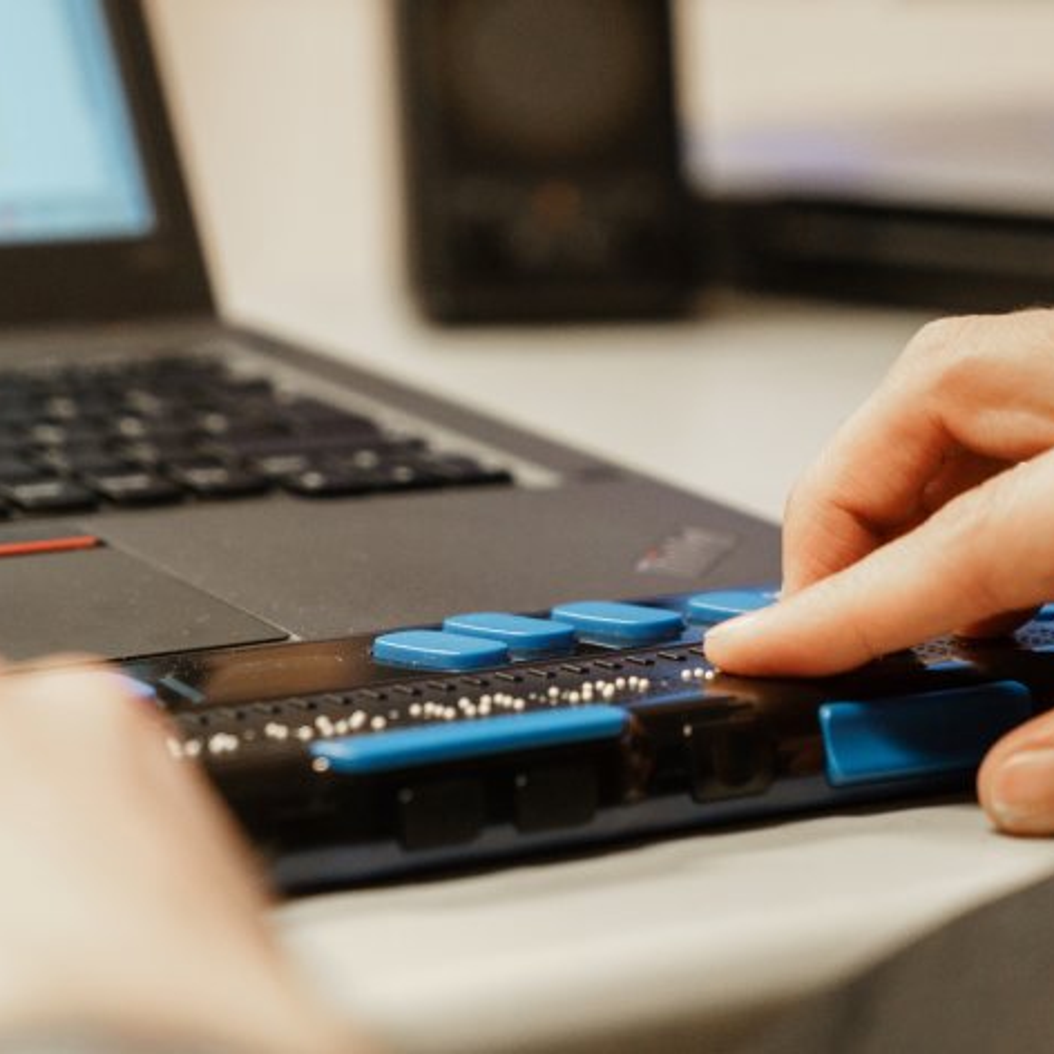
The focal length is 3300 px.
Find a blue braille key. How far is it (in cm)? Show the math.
Location: (470, 740)
Endpoints: (313, 758), (626, 720)
Size in pixels = sqrt((626 - 313)^2 + (758 - 720)^2) = 315 px
True size ≈ 4.5 cm
Distance from the camera = focal length * true size / size in pixels = 3300 * 4.5 / 315 = 47.1 cm
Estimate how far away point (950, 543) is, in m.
0.520
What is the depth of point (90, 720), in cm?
43.4
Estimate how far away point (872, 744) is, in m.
0.510
